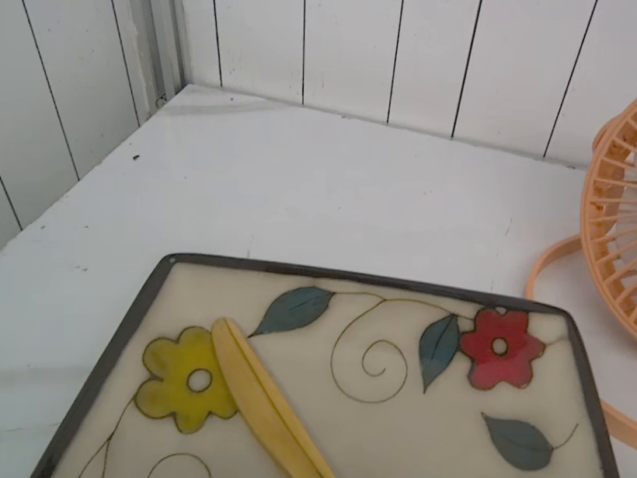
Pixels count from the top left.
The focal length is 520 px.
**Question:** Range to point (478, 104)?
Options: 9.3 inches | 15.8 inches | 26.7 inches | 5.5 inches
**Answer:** 15.8 inches

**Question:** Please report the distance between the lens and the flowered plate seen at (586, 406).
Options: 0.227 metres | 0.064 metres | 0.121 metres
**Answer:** 0.227 metres

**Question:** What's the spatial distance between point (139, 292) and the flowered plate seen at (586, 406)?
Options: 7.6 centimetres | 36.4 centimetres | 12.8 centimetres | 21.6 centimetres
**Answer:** 21.6 centimetres

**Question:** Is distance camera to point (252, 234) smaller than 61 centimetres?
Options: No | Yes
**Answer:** Yes

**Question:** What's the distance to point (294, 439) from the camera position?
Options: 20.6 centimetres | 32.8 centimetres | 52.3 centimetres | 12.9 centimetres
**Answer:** 20.6 centimetres

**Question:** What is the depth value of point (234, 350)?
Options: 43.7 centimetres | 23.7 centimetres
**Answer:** 23.7 centimetres

